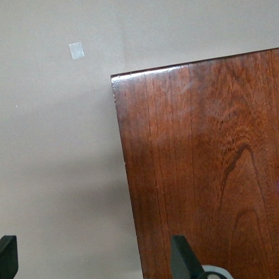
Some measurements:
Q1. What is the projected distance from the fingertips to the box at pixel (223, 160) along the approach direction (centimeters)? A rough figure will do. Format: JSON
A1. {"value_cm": 17}

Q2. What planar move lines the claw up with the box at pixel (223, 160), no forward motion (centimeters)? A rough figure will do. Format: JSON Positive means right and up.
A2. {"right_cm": 15, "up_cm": 2}

